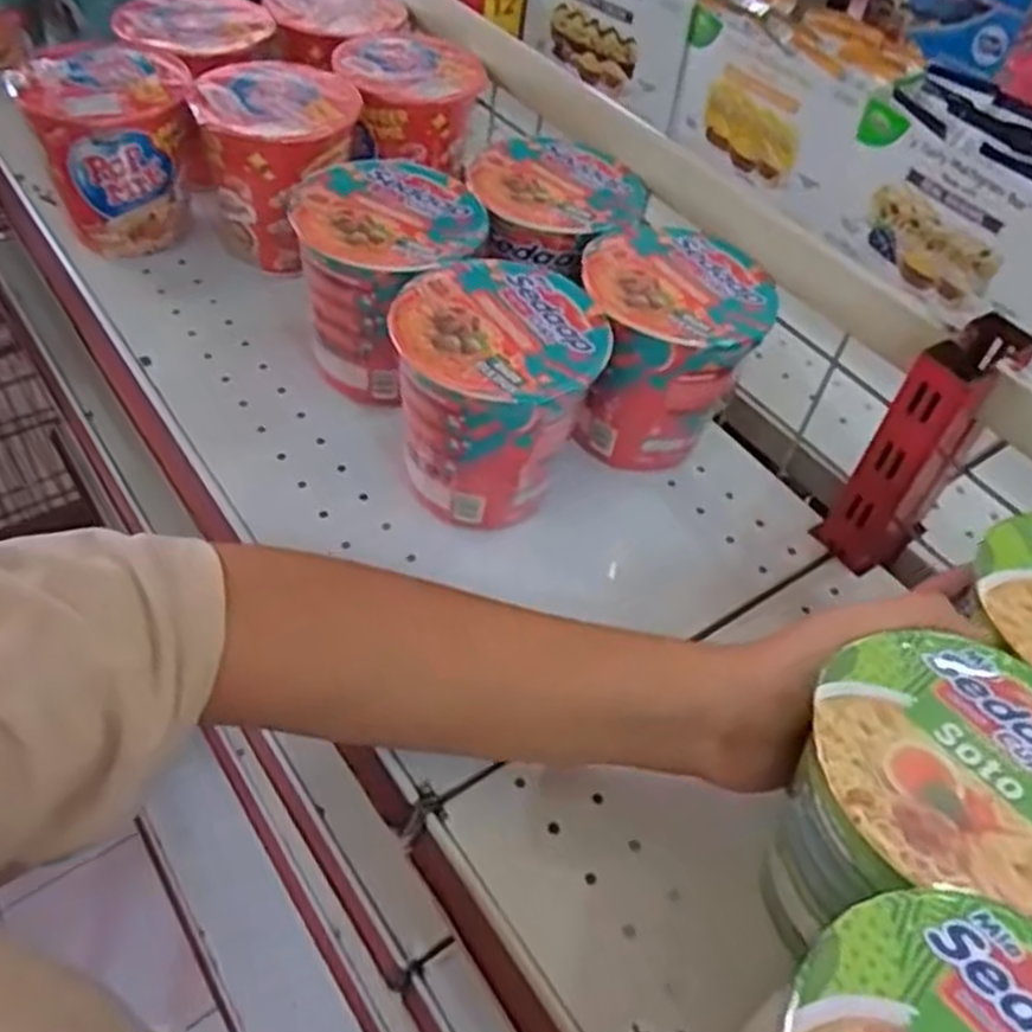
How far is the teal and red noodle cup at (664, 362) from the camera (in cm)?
53.1
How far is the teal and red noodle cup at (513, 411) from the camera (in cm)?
48.6
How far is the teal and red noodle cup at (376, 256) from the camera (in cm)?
52.8
